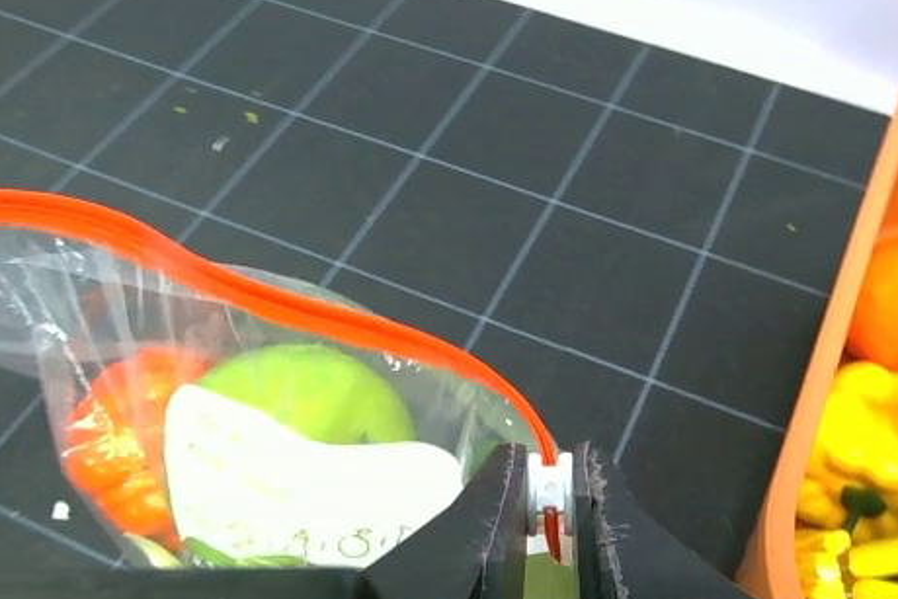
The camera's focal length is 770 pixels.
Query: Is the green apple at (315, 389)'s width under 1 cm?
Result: nope
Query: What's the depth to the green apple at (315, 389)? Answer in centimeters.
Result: 20.4 cm
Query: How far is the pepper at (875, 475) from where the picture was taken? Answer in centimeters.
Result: 33.4 cm
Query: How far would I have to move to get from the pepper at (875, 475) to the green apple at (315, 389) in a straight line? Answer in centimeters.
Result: 24.5 cm
